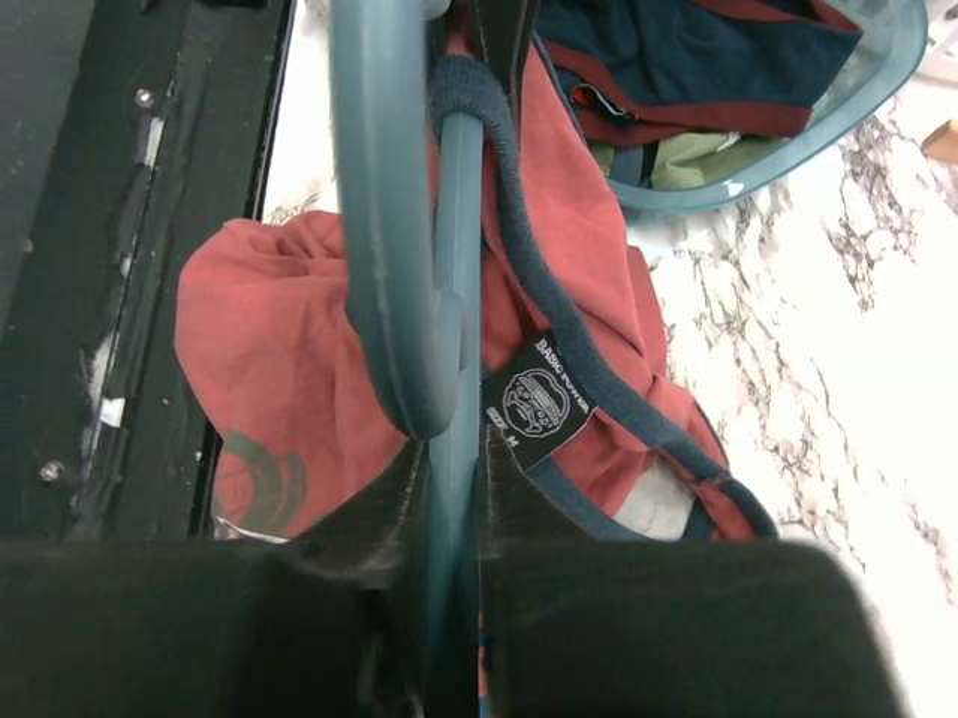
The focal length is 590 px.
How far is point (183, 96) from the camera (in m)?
0.383
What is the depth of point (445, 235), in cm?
13.3
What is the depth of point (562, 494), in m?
0.240
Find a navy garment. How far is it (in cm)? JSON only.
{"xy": [726, 66], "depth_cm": 34.0}
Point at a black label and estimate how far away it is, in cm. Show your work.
Location: (533, 400)
Edge pixels: (508, 364), (566, 440)
Size in pixels = √((566 - 508)² + (440 - 364)²) = 96 px
Real size ≈ 3.7 cm
Distance from the camera = focal length × real size / size in pixels = 590 × 3.7 / 96 = 22.7 cm
